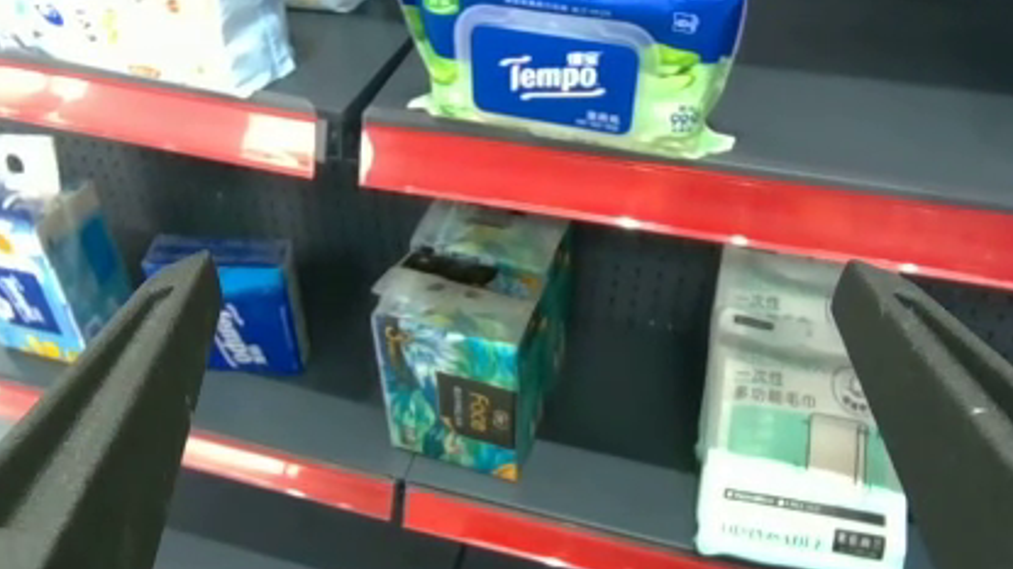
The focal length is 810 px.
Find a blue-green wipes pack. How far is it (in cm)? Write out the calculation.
Location: (574, 28)
Edges: (410, 32), (734, 60)
Span in the image = √((734 - 410)² + (60 - 32)²) = 325 px
True span ≈ 18.3 cm
Distance from the camera = focal length · true span / span in the image = 810 · 18.3 / 325 = 45.6 cm
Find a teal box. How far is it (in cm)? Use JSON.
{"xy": [474, 333], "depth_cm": 65.7}
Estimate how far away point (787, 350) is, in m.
0.760
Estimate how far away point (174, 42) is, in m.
0.502
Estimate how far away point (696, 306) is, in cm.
89.6
